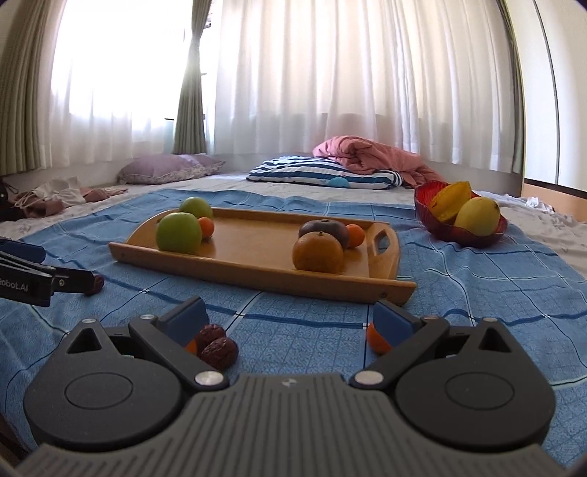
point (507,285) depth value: 0.26 m
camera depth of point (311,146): 1.69 m
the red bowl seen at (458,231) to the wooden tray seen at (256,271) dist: 0.37 m
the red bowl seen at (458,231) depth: 0.42 m
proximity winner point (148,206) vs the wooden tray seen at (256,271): The wooden tray seen at (256,271)
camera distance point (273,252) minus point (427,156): -1.14 m
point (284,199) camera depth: 0.72 m
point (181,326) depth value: 0.10 m
